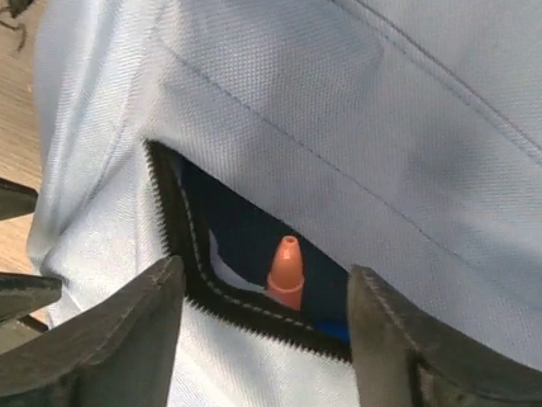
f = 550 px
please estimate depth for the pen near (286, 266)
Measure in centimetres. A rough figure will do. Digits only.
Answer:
14
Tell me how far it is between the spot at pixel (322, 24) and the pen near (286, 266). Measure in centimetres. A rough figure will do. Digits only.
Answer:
6
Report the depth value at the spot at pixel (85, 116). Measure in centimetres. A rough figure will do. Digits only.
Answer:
20
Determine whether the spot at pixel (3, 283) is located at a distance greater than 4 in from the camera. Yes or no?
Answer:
Yes.
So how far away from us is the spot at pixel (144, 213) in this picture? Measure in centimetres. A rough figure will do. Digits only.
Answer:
18
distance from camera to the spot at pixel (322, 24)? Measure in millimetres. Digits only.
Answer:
146
